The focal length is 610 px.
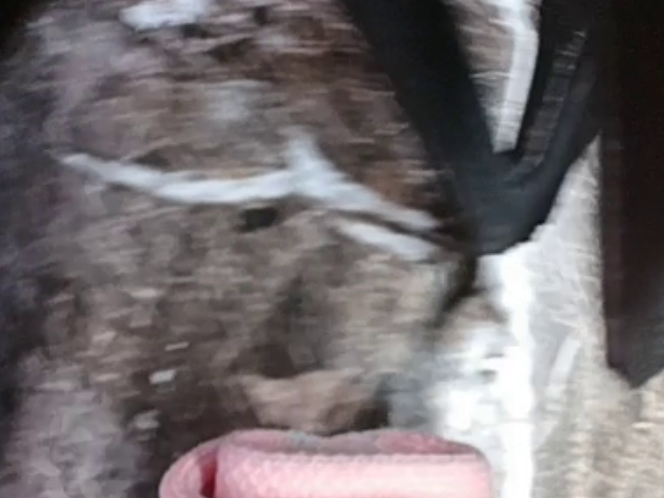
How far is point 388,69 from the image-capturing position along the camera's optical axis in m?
0.07

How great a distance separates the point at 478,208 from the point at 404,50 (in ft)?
0.10

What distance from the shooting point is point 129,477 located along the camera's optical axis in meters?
0.10

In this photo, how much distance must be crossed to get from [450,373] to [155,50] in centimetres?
8.2

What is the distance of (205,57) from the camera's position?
0.357 feet

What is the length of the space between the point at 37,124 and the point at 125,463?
6.5cm

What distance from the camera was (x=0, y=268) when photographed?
3.98 inches

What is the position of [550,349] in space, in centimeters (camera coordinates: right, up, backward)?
(4.3, -1.9, -11.2)

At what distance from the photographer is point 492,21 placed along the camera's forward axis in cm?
11.6

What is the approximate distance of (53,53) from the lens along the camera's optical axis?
0.11 m

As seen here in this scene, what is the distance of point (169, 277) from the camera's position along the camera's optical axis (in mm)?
105

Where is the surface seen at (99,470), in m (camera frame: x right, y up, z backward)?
(-0.043, -0.040, -0.100)

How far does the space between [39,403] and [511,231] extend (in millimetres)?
89

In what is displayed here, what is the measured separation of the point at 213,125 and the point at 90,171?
24mm

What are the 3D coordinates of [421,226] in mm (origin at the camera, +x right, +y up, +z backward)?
(17, 4, -111)

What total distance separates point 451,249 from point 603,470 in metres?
0.06

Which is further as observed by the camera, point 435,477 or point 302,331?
point 302,331

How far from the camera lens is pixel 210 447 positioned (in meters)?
0.07

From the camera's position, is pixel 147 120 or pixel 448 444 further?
pixel 147 120

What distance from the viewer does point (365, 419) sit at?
0.11 m
